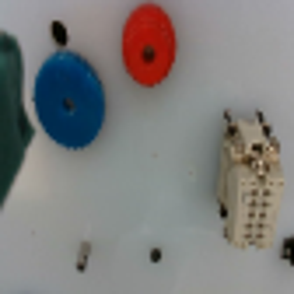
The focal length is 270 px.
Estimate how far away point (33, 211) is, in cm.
39.5
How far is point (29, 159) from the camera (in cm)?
35.9
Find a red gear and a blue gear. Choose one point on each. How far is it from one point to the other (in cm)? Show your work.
Red gear: pixel (148, 40), depth ≈ 26.5 cm
Blue gear: pixel (71, 99), depth ≈ 31.9 cm
Offset across the image ≈ 11.0 cm
Depth offset = 31.9 - 26.5 = 5.4 cm
Distance = √(offset across the image² + depth offset²) = √(11.0² + 5.4²) = 12.3 cm
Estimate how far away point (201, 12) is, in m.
0.278
